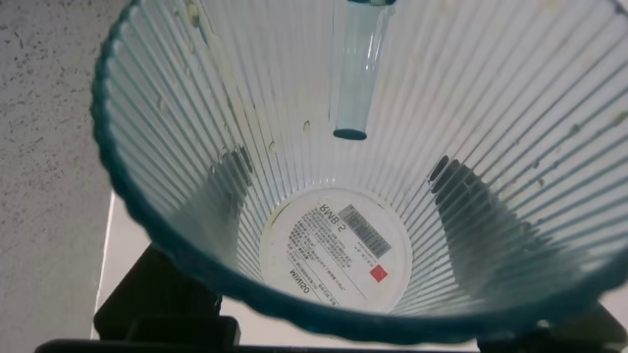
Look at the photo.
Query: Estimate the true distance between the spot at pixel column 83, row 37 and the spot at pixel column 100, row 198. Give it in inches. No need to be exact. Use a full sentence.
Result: The spot at pixel column 100, row 198 lies at a distance from the spot at pixel column 83, row 37 of about 9 in.
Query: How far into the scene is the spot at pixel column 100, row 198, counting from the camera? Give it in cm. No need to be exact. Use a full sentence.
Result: Along the camera's viewing axis, the spot at pixel column 100, row 198 is 38 cm out.
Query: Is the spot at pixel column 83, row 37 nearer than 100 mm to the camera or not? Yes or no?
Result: no
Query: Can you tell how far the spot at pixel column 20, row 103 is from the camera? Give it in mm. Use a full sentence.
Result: In camera coordinates, the spot at pixel column 20, row 103 has a depth of 214 mm.
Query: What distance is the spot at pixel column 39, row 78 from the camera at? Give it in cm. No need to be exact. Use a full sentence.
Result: Looking through the camera, the spot at pixel column 39, row 78 is about 22 cm away.
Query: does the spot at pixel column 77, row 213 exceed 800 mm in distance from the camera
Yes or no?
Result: no
